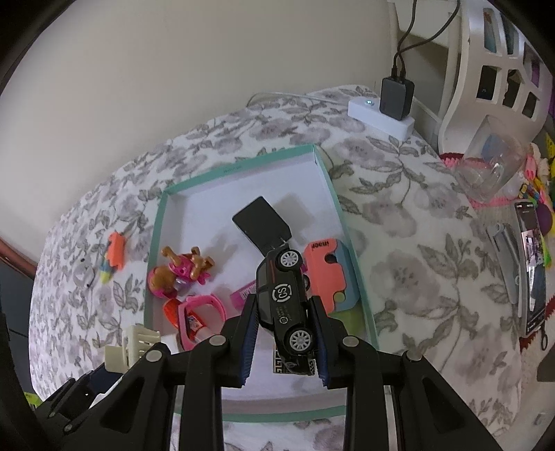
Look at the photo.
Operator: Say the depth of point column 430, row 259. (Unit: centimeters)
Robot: 19.1 centimeters
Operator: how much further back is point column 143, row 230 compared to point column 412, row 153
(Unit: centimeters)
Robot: 4.2 centimeters
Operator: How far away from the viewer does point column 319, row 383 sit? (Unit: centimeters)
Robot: 16.3 centimeters
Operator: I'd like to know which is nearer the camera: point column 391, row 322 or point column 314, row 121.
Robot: point column 391, row 322
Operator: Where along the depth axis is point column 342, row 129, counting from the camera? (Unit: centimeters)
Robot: 30.7 centimeters
